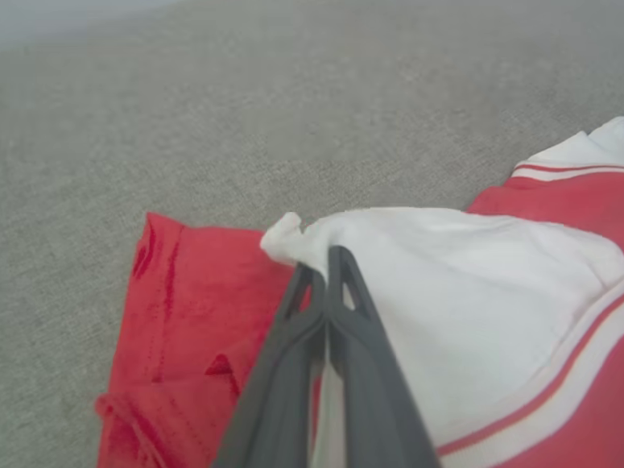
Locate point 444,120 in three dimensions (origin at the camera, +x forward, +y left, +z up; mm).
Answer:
(256, -88, 76)

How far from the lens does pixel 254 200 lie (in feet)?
0.69

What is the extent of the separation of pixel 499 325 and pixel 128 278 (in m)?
0.16

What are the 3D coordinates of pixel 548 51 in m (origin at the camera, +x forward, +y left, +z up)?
(0.322, -0.204, 0.159)

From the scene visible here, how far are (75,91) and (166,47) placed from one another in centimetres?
6.8

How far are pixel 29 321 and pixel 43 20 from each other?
38.6cm

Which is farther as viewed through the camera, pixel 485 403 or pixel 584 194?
pixel 584 194

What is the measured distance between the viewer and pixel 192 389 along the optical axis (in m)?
0.15

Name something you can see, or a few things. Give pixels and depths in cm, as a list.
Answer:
- garment [490,291]: 13.9 cm
- bench [232,99]: 25.0 cm

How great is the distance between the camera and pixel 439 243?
0.15 m

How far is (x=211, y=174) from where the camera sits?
217mm

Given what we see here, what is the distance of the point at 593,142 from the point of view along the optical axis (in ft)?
0.81

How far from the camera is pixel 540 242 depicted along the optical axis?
156 mm

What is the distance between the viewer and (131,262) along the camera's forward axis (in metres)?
0.19

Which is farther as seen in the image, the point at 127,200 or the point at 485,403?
the point at 127,200

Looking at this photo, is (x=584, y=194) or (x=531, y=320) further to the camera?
(x=584, y=194)

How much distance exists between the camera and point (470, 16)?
13.24 inches
